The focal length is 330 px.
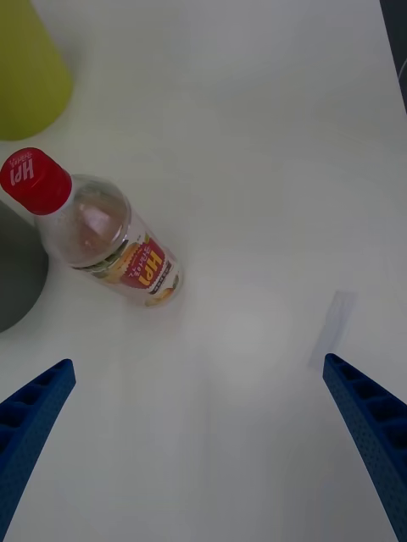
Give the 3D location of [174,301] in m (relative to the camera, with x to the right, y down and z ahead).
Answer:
(-0.030, 0.030, 0.359)

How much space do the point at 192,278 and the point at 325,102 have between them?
260mm

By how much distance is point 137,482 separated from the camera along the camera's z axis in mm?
317

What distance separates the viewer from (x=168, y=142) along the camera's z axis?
42.0 centimetres

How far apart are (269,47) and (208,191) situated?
0.22 meters

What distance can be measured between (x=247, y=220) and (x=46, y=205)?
22.9 cm

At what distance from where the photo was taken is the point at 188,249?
1.223ft

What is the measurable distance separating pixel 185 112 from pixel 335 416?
1.274 feet

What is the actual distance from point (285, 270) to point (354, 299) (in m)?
0.07

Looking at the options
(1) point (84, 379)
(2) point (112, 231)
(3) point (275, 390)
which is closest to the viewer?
(2) point (112, 231)

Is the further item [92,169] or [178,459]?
[92,169]

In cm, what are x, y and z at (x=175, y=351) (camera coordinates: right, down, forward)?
(-2.8, 8.2, 34.4)

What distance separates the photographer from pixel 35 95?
0.43 m

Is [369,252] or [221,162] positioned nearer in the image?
[369,252]

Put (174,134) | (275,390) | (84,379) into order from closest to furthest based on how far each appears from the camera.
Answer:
(275,390) < (84,379) < (174,134)

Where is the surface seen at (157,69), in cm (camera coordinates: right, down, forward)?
(-6.3, -28.5, 46.1)

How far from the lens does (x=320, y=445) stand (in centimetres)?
29.3

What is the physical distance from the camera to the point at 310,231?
349 millimetres

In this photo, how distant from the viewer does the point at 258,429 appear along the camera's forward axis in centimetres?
30.7

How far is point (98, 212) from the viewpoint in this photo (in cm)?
21.1

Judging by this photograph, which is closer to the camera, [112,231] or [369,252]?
[112,231]

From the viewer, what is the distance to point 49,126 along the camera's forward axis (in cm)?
47.6

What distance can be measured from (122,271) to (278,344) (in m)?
0.17
